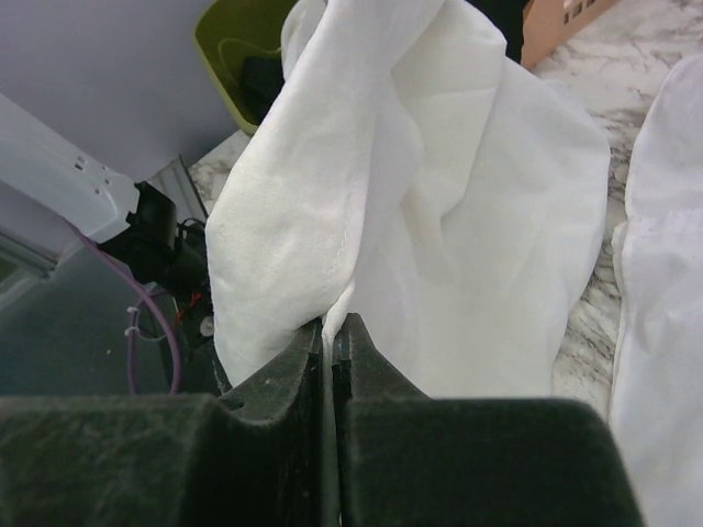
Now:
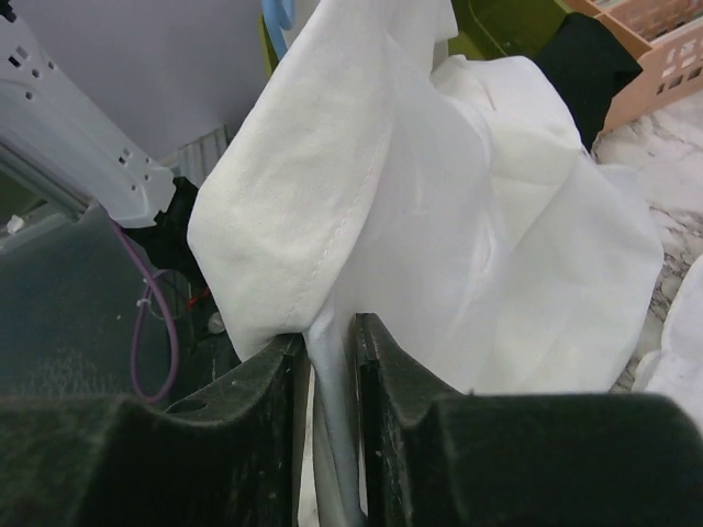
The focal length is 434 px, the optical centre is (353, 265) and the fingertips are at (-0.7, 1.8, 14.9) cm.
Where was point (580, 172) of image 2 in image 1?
[512, 71]
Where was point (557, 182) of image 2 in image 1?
[494, 84]
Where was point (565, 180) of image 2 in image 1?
[500, 80]
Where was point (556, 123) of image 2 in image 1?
[479, 29]
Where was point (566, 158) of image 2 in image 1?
[495, 56]
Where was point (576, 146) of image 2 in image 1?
[500, 42]
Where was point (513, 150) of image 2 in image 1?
[447, 60]
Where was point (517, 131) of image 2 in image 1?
[446, 42]
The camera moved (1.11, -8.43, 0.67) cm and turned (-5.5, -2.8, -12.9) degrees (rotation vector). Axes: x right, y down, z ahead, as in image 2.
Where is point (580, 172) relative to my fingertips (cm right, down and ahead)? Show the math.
Same point in image 1: (512, 71)
Lens distortion: small
With the camera's turn undone = (512, 71) rotated by (5.5, 2.8, 12.9) degrees = (592, 61)
Disparity in y = 61 − 172 = -111 px
Pixels from centre = 61 − 265 = -204 px
Depth = (focal length × move down − pixels from centre × move ahead) ÷ disparity = (434 × (-8.43) − (-204) × 0.67) ÷ (-111) = (-3658.62 − (-136.68)) ÷ (-111) = -3521.94 ÷ (-111) = 31.7 cm
Right of the camera ≈ 16.8 cm
Down from the camera ≈ -6.8 cm
Offset = (right, down, depth) − fingertips = (16.8, -6.8, 31.7) − (-0.7, 1.8, 14.9) = (17.5, -8.6, 16.8) cm
Between the fingers? no
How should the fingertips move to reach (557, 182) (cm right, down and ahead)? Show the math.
Same point in image 1: (494, 84)
Lens distortion: small
With the camera's turn undone = (494, 84) rotated by (5.5, 2.8, 12.9) degrees = (569, 71)
Disparity in y = 71 − 182 = -111 px
Pixels from centre = 71 − 265 = -194 px
Depth = (focal length × move down − pixels from centre × move ahead) ÷ disparity = (434 × (-8.43) − (-194) × 0.67) ÷ (-111) = (-3658.62 − (-129.98)) ÷ (-111) = -3528.64 ÷ (-111) = 31.8 cm
Right of the camera ≈ 15.1 cm
Down from the camera ≈ -6.1 cm
Offset = (right, down, depth) − fingertips = (15.1, -6.1, 31.8) − (-0.7, 1.8, 14.9) = (15.8, -7.9, 16.9) cm
Between the fingers? no
